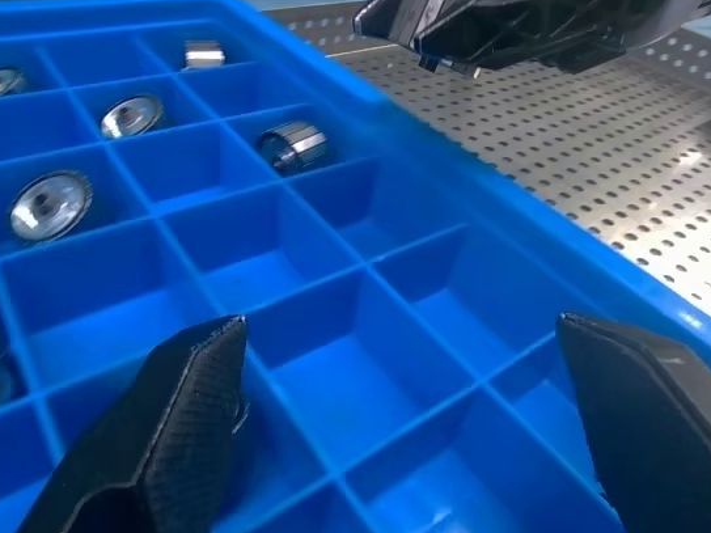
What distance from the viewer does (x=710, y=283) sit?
0.282 m

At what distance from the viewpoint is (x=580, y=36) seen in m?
0.170

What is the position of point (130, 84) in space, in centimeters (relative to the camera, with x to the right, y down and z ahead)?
(-11.4, -9.2, 25.9)

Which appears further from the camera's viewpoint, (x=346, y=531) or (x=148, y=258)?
(x=148, y=258)

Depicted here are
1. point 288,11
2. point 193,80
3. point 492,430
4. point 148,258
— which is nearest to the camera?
point 492,430

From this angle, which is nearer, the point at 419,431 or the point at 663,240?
the point at 419,431

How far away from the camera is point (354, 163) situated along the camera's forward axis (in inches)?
9.28

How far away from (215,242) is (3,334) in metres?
0.083

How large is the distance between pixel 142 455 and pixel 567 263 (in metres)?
0.160

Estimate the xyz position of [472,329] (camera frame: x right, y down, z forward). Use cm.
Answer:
(4.8, 2.6, 21.3)

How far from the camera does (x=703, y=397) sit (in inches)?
2.69

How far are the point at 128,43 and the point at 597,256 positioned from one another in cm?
27.2

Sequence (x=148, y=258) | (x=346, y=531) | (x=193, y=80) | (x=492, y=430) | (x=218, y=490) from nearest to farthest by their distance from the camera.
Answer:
(x=218, y=490) → (x=346, y=531) → (x=492, y=430) → (x=148, y=258) → (x=193, y=80)

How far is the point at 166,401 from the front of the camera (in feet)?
0.223

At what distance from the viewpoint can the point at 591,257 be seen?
17.7 centimetres

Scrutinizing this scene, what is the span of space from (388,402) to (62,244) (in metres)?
0.127

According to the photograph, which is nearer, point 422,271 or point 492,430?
point 492,430

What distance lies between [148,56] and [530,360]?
262 mm

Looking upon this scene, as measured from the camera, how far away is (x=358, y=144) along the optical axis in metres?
0.253

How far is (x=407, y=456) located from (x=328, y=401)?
0.130ft

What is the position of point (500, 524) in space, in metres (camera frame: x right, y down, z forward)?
(0.045, 0.081, 0.157)

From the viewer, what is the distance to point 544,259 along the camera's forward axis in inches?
7.44

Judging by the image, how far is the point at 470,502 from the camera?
161 mm
